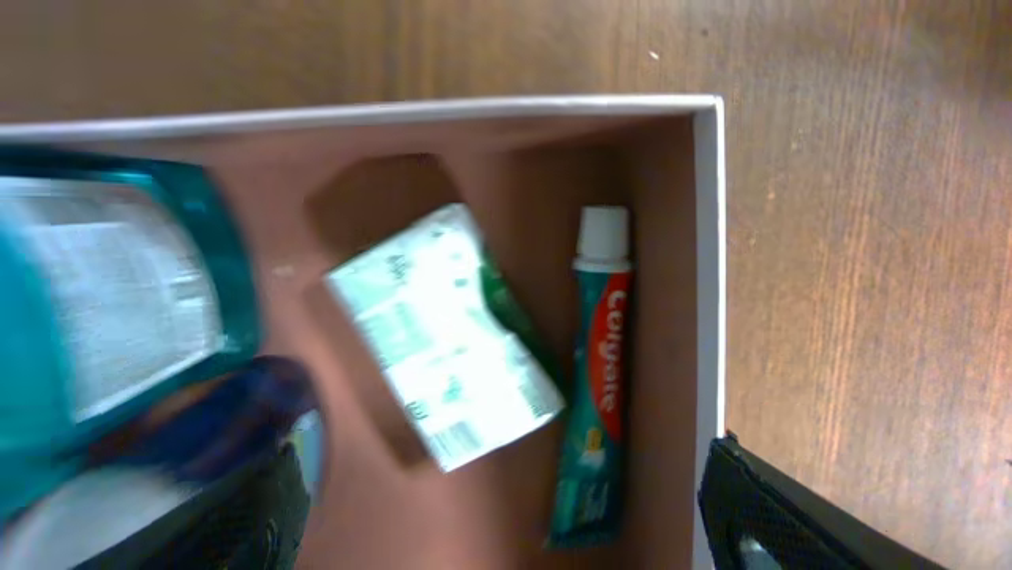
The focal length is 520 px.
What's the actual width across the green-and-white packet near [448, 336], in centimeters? 4.5 centimeters
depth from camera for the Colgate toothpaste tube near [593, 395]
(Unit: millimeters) It's roughly 193 millimeters from the lens.
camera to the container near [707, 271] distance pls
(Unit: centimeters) Roughly 12.3 centimeters from the viewpoint.
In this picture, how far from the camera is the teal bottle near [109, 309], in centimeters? That's 12.8 centimeters.
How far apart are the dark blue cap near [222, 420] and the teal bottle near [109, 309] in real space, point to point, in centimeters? Looks like 5.2 centimeters.
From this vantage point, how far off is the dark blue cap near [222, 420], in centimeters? Estimated at 16.3 centimeters.
